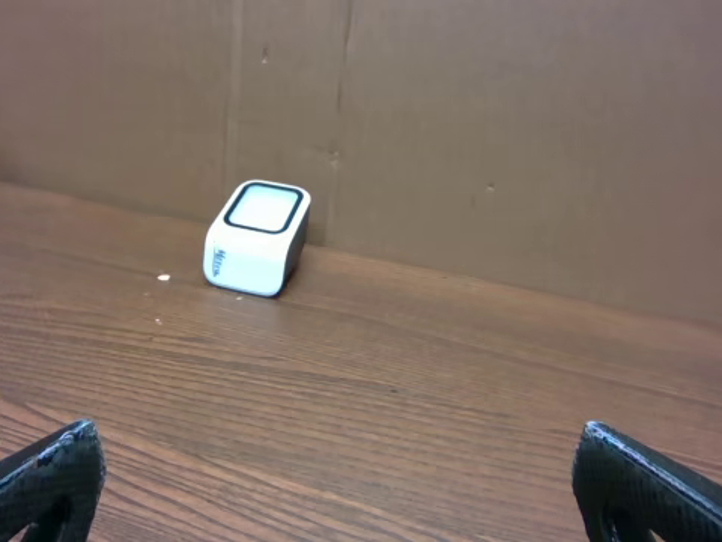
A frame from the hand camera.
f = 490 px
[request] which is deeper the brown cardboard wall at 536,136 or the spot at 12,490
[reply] brown cardboard wall at 536,136
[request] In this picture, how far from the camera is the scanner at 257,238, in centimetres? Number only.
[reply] 50.1
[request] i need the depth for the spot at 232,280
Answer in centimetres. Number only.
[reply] 51.2
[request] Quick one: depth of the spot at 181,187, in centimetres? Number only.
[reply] 67.7
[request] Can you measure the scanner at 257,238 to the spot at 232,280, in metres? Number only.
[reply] 0.054
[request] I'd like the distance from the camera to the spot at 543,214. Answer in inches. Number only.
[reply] 23.4
